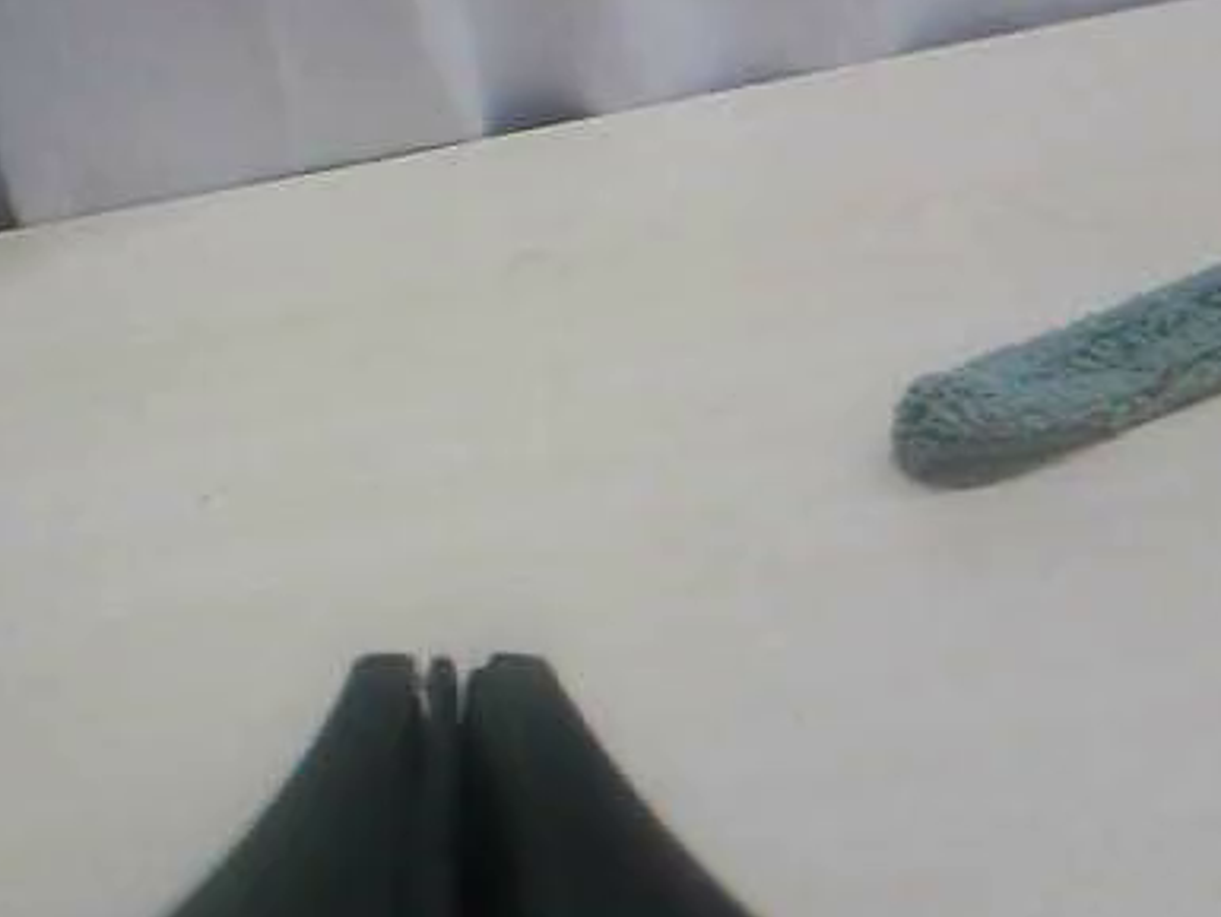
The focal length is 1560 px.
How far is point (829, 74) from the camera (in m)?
0.671
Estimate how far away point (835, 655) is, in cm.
38.8
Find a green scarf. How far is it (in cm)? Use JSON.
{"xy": [1178, 353], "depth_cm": 44.3}
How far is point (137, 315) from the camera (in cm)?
60.3
